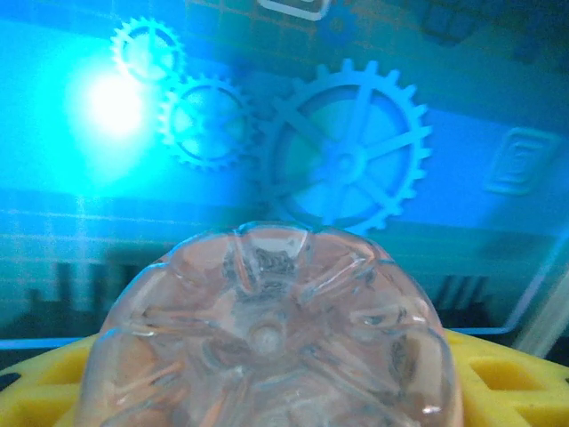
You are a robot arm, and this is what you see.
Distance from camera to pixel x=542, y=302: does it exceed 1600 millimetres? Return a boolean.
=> False
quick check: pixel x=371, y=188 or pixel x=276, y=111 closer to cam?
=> Pixel x=276, y=111.
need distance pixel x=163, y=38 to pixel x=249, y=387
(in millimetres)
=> About 429 millimetres.
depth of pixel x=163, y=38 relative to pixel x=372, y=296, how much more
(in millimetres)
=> About 323 millimetres.
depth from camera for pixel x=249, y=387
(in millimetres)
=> About 55 millimetres.
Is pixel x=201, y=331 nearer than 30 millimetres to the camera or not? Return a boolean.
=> False
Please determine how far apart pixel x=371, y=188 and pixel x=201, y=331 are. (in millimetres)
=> About 514 millimetres.
